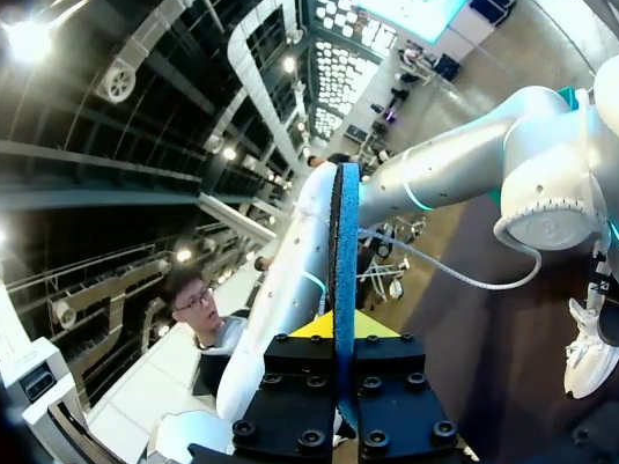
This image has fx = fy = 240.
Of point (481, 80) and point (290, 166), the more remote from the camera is point (290, 166).
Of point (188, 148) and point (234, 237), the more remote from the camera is point (234, 237).
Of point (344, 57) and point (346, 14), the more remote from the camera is point (344, 57).
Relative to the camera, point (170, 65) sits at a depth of 3.49 m.
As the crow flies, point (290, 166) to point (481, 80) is 6.21 m.
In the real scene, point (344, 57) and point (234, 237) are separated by 6.99 m, point to point.
